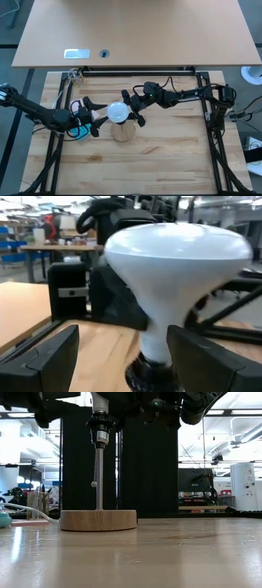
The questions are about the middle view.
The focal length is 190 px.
finger alignment to the black socket at column 151, row 378 - 2.9 centimetres right and 6.5 centimetres down
forward reach from the gripper tips to the black socket at column 151, row 378 - 3.3 centimetres
